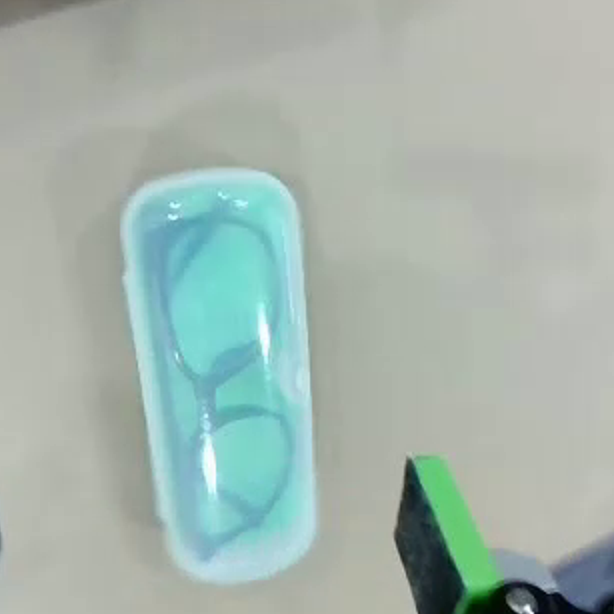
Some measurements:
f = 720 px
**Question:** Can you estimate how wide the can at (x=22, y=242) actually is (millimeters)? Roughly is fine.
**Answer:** not in view

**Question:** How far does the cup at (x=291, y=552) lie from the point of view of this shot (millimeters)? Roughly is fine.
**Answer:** cup not visible

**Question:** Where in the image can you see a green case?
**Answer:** (x=219, y=399)

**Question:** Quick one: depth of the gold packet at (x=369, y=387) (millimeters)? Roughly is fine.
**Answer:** not in this picture

